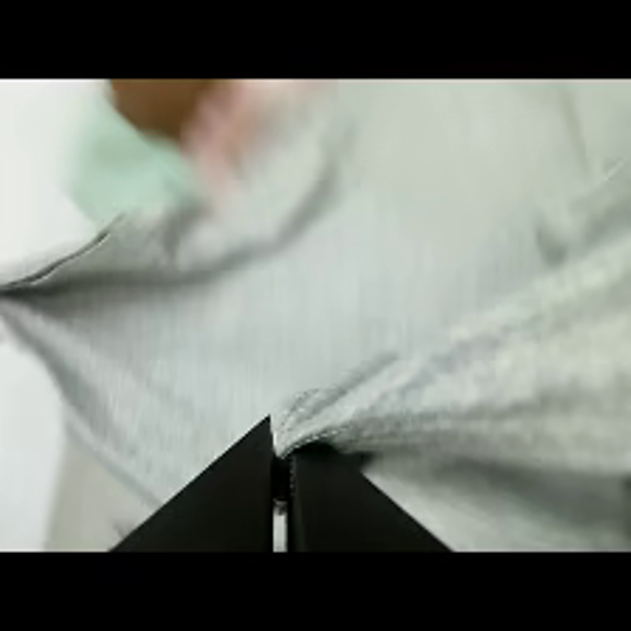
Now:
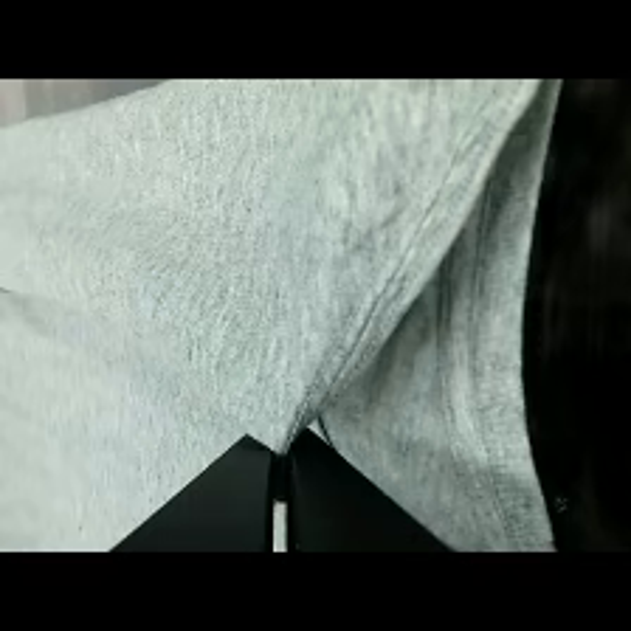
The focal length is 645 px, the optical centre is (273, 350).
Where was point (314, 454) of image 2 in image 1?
on the gripper
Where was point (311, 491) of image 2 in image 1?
on the gripper
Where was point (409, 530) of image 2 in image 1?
on the gripper
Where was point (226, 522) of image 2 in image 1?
on the gripper
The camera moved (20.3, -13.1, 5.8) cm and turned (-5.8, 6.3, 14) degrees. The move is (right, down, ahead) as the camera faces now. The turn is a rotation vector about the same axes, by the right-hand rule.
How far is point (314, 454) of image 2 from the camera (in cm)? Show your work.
Match in image 1: it moves with the camera, so can't triangulate
Estimated depth ≈ 16.6 cm
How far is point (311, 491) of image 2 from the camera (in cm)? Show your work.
Match in image 1: it moves with the camera, so can't triangulate
Estimated depth ≈ 14.5 cm
